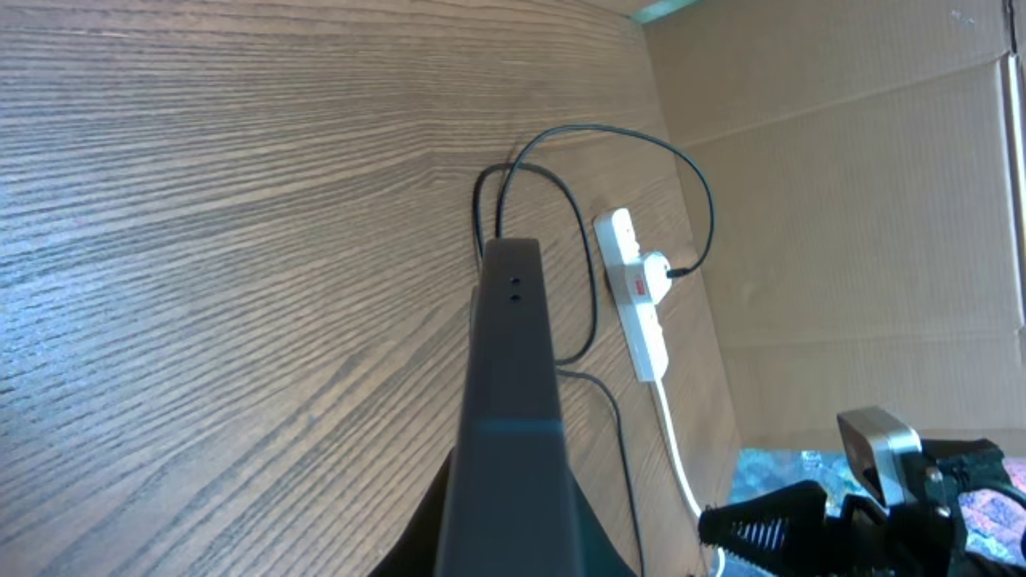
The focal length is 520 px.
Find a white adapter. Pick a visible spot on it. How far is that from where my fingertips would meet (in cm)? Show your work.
Where the fingertips would meet: at (509, 473), depth ≈ 9.5 cm
White adapter: at (635, 270), depth ≈ 56.6 cm
Ahead = object depth - fingertip depth = 56.6 - 9.5 = 47.1 cm
Right of the fingertips ≈ 13.2 cm
Down from the fingertips ≈ -5.5 cm
Total distance = √(ahead² + right² + down²) = √(47.1² + 13.2² + (-5.5)²) = 49.2 cm
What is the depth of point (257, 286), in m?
0.253
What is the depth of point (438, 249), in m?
0.365
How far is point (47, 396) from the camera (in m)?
0.183
